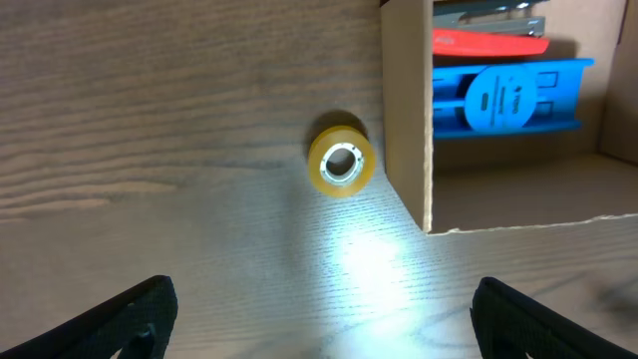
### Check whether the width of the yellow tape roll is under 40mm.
No

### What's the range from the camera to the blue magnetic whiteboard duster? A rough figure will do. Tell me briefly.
236mm or so.

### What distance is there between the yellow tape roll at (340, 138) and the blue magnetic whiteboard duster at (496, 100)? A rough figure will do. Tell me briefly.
Around 118mm.

